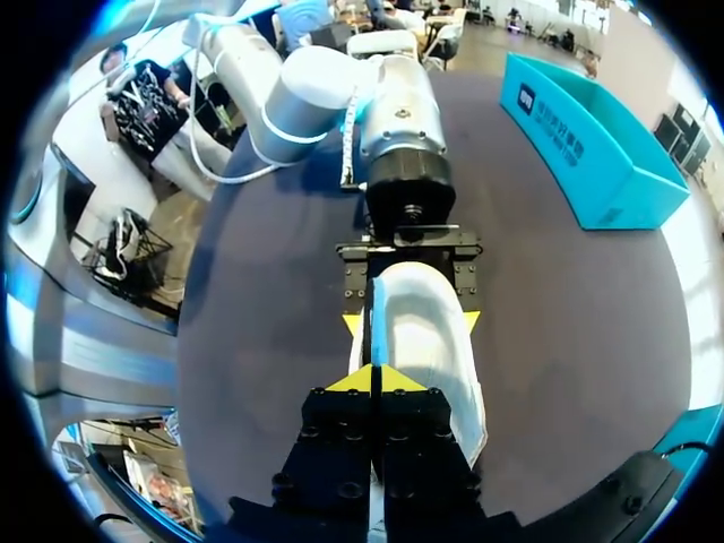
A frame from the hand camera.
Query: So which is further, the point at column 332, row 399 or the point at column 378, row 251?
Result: point at column 378, row 251
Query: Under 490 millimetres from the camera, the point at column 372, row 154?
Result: yes
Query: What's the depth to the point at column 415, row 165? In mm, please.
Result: 146
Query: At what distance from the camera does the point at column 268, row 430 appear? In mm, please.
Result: 217
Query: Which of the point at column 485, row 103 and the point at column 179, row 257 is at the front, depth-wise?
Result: point at column 485, row 103
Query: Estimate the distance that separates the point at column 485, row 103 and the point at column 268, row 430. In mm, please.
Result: 705
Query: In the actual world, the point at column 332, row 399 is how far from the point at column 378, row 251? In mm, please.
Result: 154
